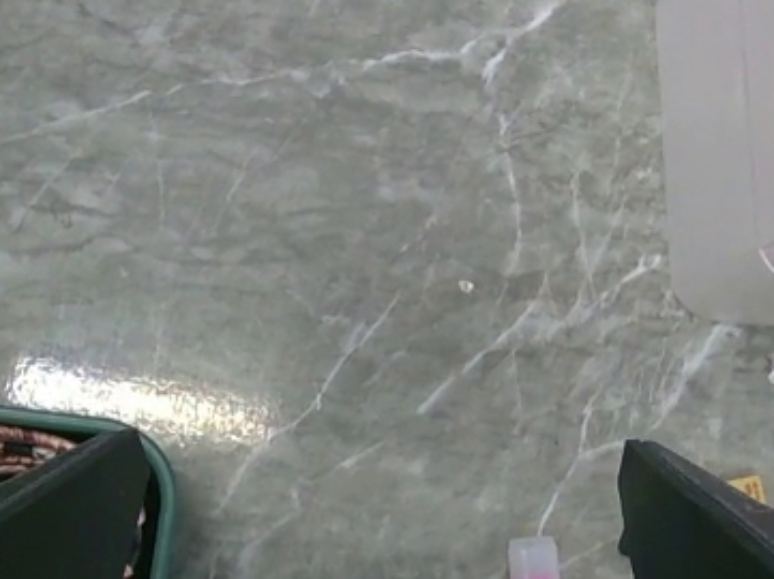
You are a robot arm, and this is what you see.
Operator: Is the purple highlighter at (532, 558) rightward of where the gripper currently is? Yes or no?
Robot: yes
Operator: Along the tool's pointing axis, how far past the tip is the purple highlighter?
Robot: 9.4 cm
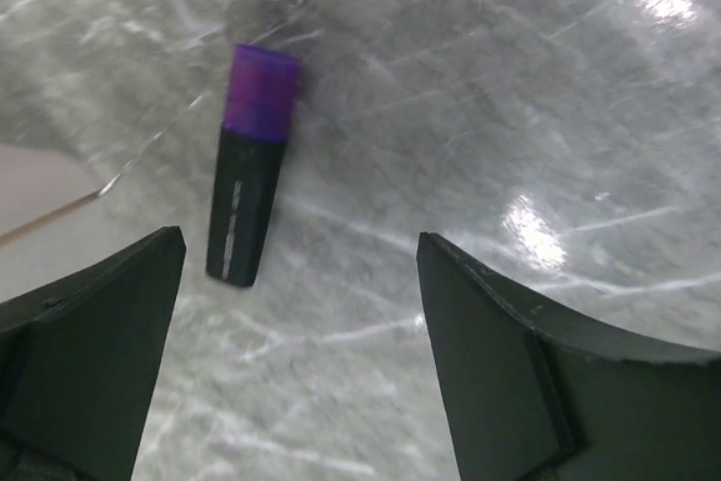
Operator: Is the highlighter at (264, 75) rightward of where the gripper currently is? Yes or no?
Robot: no
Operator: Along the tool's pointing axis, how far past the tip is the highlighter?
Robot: 6.5 cm
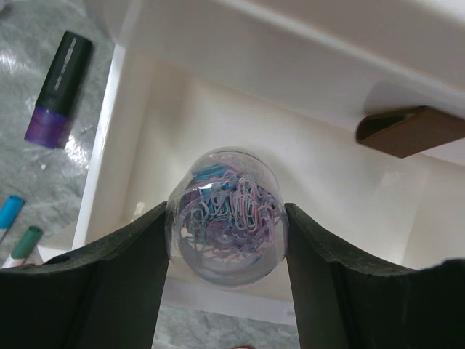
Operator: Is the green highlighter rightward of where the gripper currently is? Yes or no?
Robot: no
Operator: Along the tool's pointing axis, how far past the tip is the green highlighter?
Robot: 4.3 cm
